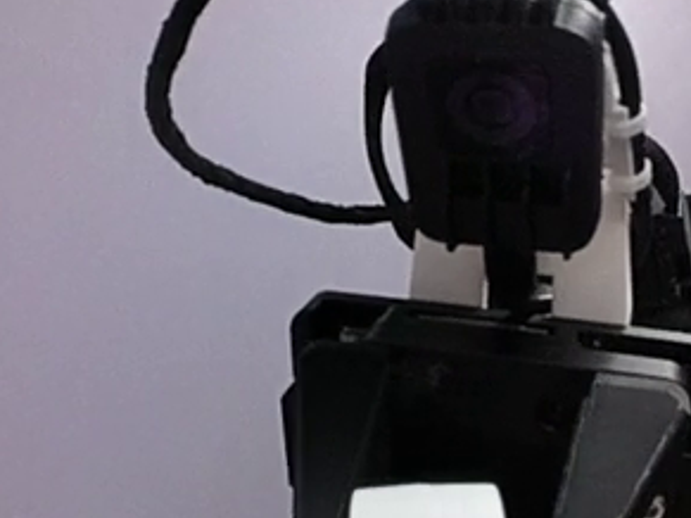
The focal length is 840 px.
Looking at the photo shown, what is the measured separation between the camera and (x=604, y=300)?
0.578 ft

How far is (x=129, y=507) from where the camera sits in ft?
2.85

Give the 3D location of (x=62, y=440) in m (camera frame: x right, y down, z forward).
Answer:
(-0.315, 0.192, 0.880)

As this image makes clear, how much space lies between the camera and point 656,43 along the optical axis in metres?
0.74

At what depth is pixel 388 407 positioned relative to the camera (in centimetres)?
16.4

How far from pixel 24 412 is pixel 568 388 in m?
0.85

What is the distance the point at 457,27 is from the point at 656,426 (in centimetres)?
7.9

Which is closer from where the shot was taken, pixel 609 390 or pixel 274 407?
pixel 609 390

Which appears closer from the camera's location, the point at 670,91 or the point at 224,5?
the point at 670,91

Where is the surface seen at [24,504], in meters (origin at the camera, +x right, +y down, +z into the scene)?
(-0.376, 0.272, 0.896)

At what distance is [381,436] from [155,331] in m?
0.72

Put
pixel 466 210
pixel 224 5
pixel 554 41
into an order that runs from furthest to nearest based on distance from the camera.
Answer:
pixel 224 5 > pixel 466 210 > pixel 554 41

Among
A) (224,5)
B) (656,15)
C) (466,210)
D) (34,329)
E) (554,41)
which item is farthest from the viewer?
(34,329)

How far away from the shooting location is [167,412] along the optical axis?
33.57 inches

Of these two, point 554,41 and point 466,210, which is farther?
point 466,210

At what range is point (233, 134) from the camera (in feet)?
2.69

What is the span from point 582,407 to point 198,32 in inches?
29.11

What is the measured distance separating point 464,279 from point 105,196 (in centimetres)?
72.7

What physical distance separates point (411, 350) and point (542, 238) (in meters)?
0.04

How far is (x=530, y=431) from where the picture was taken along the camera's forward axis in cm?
16.1

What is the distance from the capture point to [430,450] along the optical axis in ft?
0.55

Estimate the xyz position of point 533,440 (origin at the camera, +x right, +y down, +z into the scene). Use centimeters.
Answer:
(3.7, 3.6, 16.1)

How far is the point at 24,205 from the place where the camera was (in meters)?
0.87
